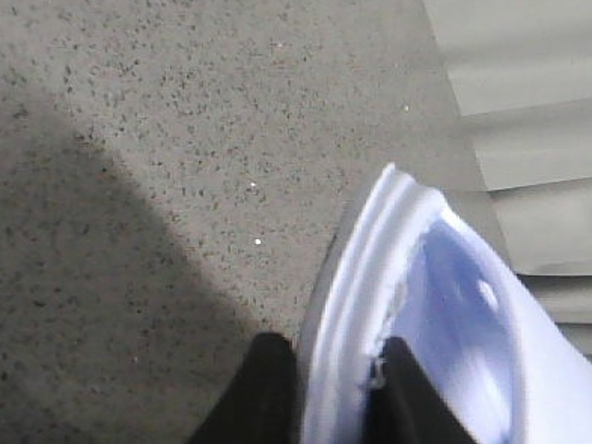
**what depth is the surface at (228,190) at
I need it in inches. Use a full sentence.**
The surface at (228,190) sits 13.1 in from the camera.

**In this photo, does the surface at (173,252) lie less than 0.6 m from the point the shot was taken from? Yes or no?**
Yes

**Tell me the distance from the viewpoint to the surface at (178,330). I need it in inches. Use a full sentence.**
The camera is separated from the surface at (178,330) by 11.8 in.

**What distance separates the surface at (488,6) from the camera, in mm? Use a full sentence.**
Looking through the camera, the surface at (488,6) is about 634 mm away.

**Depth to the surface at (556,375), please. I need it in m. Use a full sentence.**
From where the picture was taken, the surface at (556,375) is about 0.163 m away.

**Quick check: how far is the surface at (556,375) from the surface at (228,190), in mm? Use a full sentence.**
Taking depth into account, the surface at (556,375) and the surface at (228,190) are 198 mm apart.

